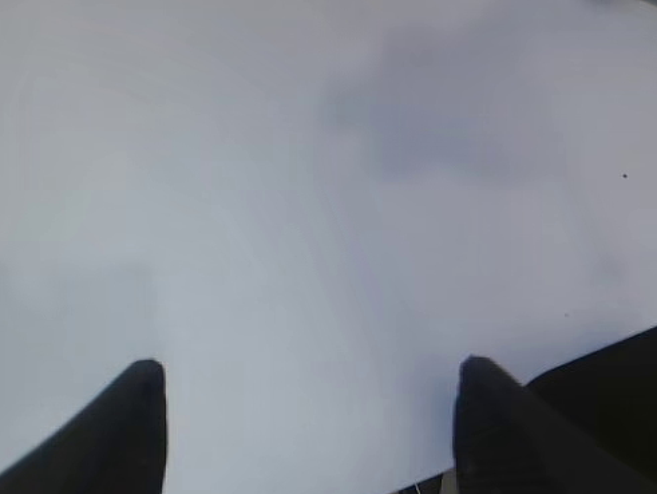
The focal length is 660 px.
Prompt: camera to the point at 506,249 distance pls
Roughly is fine.
Response: 32 cm

Prompt: What's the camera's distance to the point at 273,139? Roughly is fine.
Response: 32 cm

Prompt: Range to the point at 178,363? Roughly is fine.
Response: 32 cm

Prompt: Estimate the camera's range to the point at 68,387. Roughly is fine.
Response: 32 cm

Prompt: Determine the distance from the point at 273,139 to the point at 506,249. Roughly is fine.
Response: 12 cm

Prompt: distance from the point at 68,387 to the point at 471,303? Roughly is fine.
Response: 20 cm

Prompt: Estimate the camera's range to the point at 473,202. Roughly is fine.
Response: 32 cm

